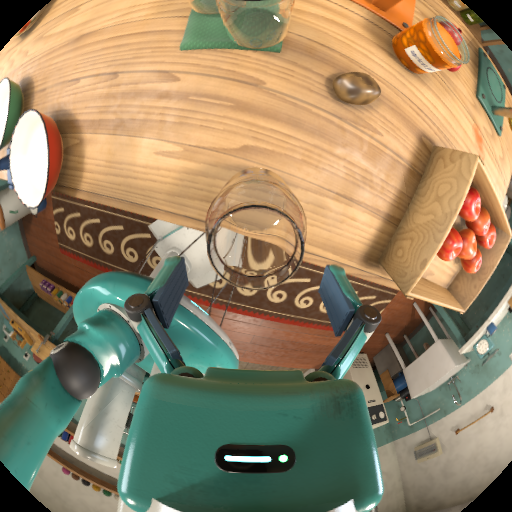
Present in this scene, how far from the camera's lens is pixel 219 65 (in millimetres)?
185

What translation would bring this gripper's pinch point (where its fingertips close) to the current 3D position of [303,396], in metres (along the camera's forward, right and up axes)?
(-0.091, 0.014, -0.026)

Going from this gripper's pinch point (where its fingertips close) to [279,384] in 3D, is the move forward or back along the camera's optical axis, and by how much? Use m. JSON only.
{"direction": "back", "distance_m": 0.085}

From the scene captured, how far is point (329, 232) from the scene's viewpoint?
32.5 cm

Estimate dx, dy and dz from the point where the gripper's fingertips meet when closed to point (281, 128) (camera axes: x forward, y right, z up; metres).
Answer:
(0.104, 0.037, 0.195)

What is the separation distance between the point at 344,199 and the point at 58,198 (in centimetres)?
195.8

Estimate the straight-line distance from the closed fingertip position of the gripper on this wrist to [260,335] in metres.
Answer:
1.76

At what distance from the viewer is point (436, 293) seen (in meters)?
0.32

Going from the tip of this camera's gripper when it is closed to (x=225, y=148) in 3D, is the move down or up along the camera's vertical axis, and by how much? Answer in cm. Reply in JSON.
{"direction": "up", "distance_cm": 16.9}

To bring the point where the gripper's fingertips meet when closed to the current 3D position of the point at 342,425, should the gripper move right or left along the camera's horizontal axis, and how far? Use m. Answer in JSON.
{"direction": "right", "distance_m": 0.024}

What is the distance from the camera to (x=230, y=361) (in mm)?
452

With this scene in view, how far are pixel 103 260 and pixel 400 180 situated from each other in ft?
6.11

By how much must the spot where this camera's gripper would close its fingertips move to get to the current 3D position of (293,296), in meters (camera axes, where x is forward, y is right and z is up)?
(1.334, 0.287, -0.297)

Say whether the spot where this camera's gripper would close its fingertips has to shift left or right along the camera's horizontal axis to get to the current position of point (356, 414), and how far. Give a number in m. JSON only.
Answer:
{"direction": "right", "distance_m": 0.029}

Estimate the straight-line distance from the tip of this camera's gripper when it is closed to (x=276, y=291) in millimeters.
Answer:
1339

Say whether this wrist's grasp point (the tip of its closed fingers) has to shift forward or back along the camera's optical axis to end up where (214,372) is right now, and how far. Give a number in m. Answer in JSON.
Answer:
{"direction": "back", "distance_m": 0.081}

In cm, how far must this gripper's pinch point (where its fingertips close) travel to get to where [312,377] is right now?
8.4

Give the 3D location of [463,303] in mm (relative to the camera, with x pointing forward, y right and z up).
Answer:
(325, 590, -135)

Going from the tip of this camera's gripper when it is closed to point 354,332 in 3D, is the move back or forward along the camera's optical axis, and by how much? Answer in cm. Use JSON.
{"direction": "back", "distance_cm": 5.6}

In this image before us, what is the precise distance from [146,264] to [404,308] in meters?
2.45
